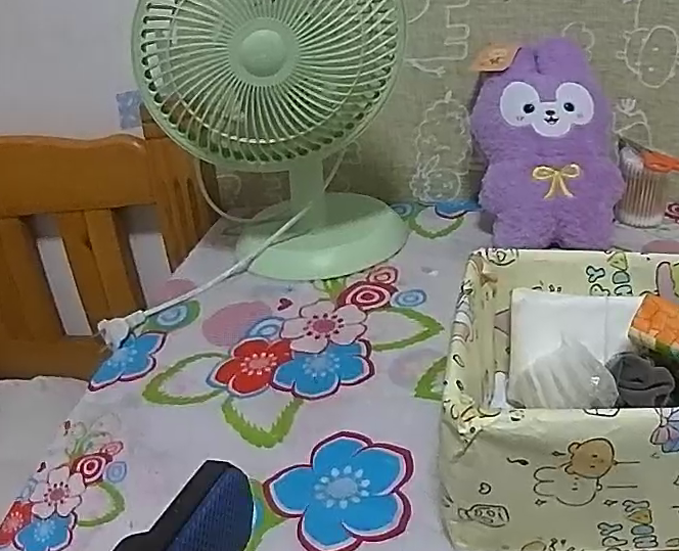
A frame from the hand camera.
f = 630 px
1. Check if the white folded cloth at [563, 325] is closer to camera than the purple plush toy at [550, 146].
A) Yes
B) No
A
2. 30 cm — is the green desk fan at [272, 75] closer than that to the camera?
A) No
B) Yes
A
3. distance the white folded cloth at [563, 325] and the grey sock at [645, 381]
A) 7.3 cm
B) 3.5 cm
A
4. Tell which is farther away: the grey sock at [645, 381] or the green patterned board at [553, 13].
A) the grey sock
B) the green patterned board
B
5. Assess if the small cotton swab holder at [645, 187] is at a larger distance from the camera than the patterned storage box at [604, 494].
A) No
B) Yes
B
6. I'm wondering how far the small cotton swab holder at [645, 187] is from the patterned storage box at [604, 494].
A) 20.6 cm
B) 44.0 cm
B
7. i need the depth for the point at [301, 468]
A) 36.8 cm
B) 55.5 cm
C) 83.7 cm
A
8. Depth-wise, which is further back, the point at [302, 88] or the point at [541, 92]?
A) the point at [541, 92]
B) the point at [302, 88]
A
